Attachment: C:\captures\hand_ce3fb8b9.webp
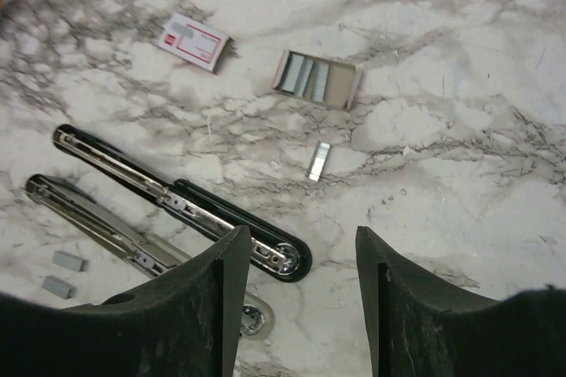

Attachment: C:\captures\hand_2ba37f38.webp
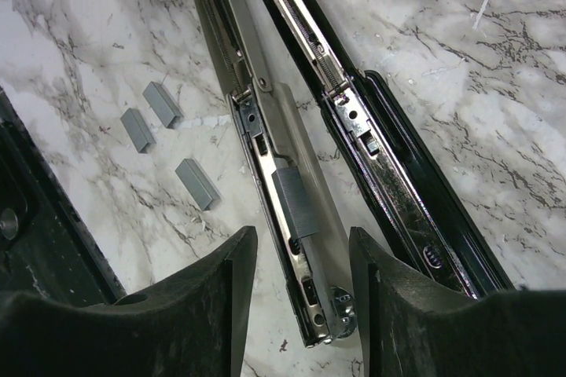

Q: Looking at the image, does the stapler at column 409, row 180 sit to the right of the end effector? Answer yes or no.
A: yes
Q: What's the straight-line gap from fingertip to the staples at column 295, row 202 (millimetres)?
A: 24
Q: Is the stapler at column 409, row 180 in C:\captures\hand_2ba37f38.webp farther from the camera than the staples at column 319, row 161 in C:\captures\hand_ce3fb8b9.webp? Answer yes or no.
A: no
